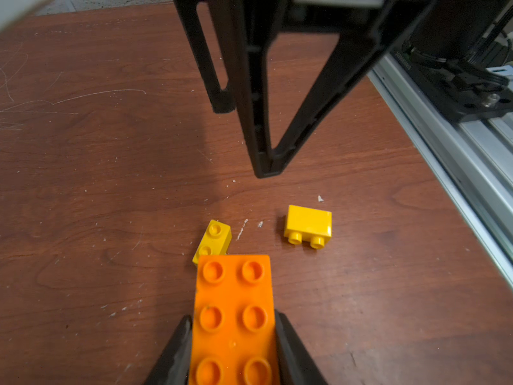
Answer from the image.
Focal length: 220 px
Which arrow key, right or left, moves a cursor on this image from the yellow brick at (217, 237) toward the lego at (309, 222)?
right
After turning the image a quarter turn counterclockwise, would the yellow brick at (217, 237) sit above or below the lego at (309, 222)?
below
